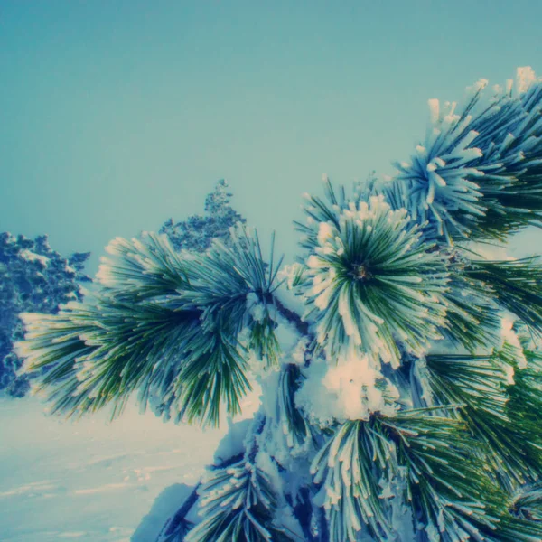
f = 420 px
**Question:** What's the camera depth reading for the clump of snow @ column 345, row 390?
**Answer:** About 356 mm.

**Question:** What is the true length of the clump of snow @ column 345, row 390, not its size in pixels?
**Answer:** About 85 mm.

